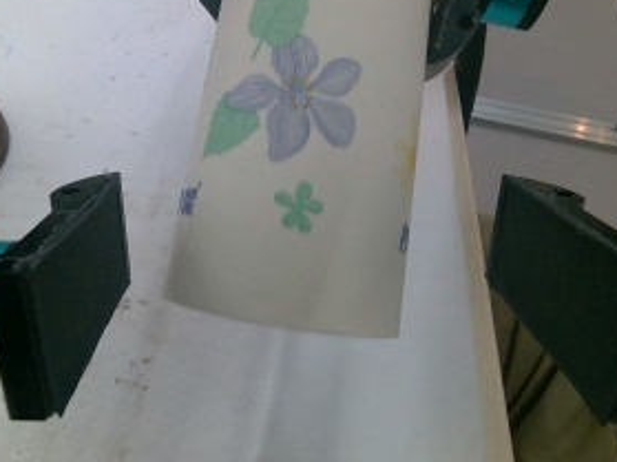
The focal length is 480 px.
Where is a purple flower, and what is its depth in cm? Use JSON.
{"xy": [299, 102], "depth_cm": 10.0}
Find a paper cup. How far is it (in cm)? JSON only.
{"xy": [293, 237], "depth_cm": 9.7}
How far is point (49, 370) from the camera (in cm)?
7.2
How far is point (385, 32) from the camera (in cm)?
10.6
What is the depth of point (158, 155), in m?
0.281
